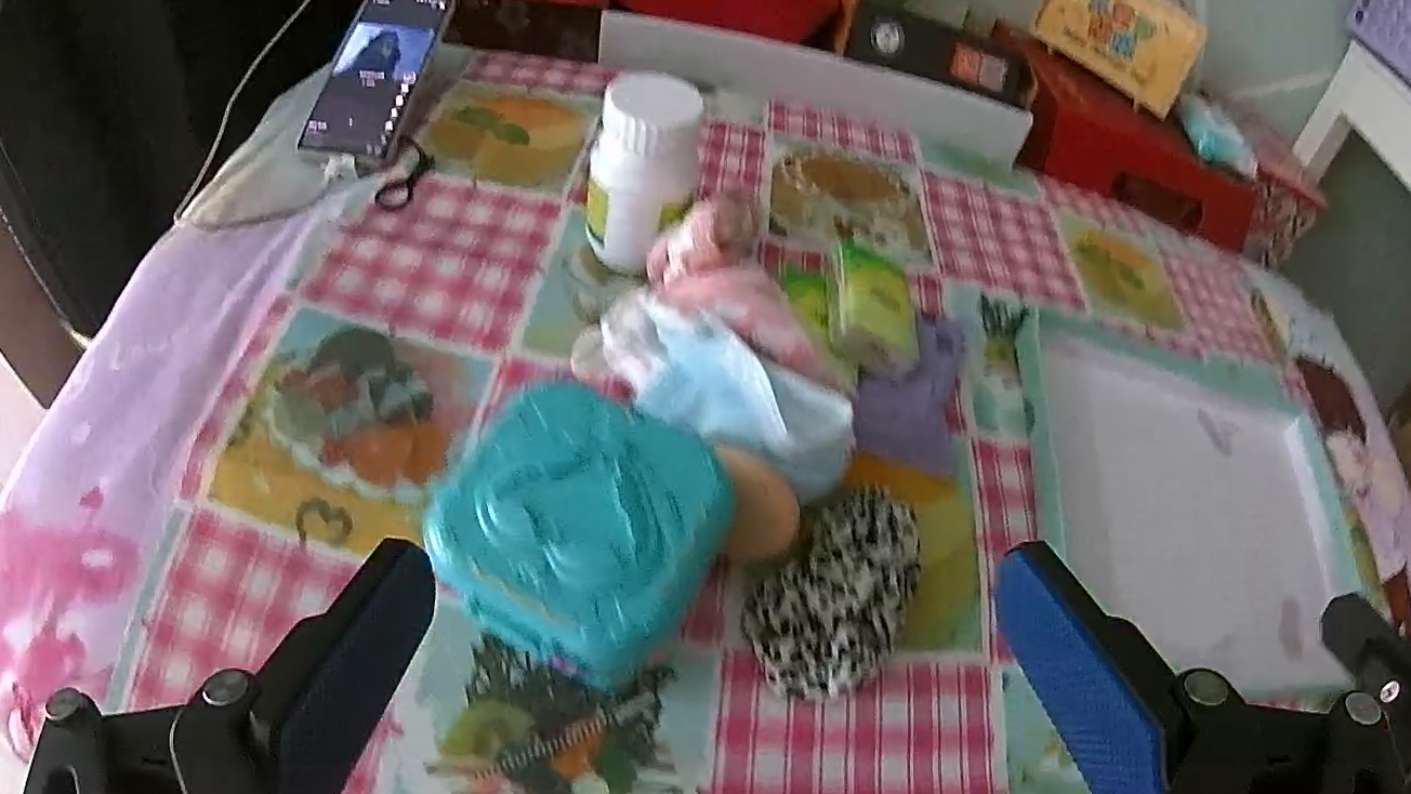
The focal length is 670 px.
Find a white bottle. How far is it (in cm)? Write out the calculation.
Location: (644, 171)
Opposite edges: (588, 170), (699, 179)
Size in pixels = √((699 − 588)² + (179 − 170)²) = 111 px
True size ≈ 5.7 cm
Depth = focal length × true size / size in pixels = 670 × 5.7 / 111 = 34.4 cm
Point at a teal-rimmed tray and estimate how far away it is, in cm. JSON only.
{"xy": [1039, 436], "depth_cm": 32.0}
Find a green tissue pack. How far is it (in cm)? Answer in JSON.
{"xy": [871, 301], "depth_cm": 32.1}
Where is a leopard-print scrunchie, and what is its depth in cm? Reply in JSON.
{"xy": [839, 625], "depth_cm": 23.4}
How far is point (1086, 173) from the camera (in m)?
0.594
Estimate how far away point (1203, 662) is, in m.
0.257
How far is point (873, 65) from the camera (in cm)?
52.6
